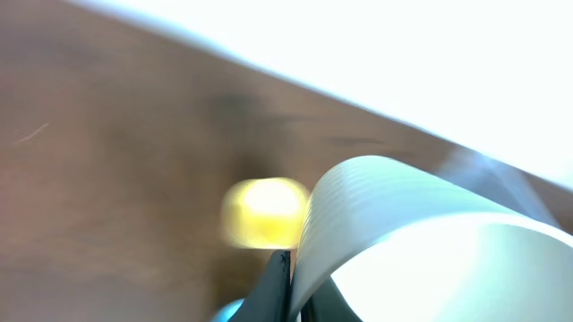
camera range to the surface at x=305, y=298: 0.06 meters
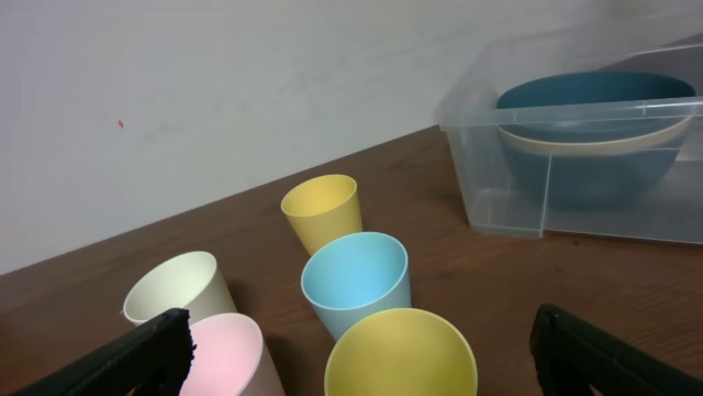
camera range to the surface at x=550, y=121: 0.28 meters
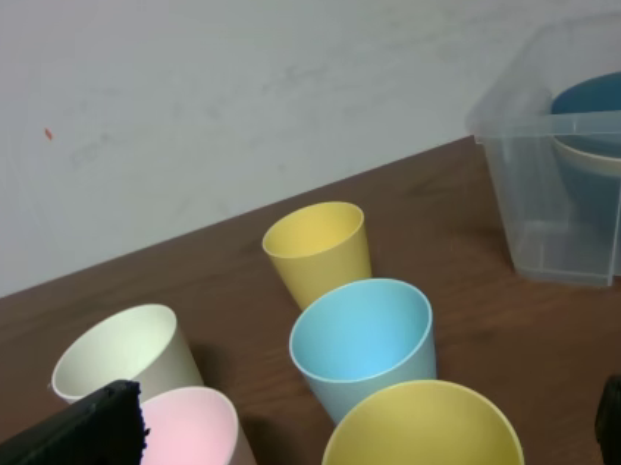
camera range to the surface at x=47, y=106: 0.59 meters
